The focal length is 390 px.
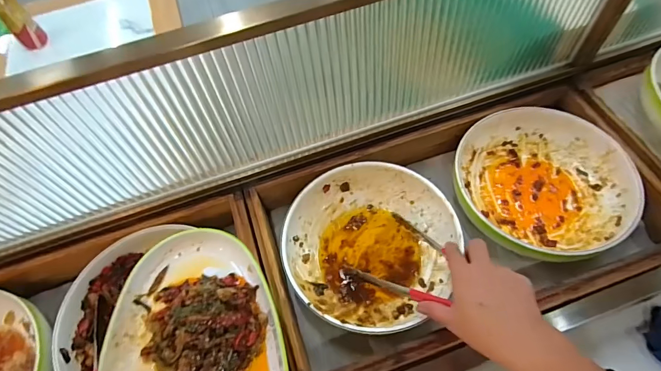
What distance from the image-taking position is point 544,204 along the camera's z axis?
1.980 feet

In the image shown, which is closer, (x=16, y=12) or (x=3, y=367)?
(x=3, y=367)

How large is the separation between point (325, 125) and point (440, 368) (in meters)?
0.586

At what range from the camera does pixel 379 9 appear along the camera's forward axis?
719 millimetres

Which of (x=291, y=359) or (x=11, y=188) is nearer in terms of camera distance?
(x=291, y=359)

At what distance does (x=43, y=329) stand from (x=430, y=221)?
539 mm

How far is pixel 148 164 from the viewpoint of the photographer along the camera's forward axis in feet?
3.077

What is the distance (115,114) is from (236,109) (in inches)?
9.89

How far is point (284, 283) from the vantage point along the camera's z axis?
505mm

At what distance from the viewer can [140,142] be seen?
894 millimetres

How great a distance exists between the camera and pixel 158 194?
56.2 cm

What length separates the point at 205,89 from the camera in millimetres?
797

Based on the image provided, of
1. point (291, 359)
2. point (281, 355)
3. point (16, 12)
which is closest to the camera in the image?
point (281, 355)

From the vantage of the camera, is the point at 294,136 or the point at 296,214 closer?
the point at 296,214

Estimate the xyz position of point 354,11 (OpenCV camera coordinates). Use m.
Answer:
(0.045, -0.320, 0.714)

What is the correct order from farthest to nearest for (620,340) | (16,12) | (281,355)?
(16,12)
(620,340)
(281,355)

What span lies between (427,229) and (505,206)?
0.437 ft

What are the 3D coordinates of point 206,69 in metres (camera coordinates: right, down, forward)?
(-0.243, -0.228, 0.759)

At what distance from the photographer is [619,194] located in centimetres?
57.1

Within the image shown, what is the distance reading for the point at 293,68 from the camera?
792mm

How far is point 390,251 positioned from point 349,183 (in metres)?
0.123

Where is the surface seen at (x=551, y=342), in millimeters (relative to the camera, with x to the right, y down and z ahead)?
(200, 142, 351)

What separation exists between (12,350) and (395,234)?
56.1 centimetres
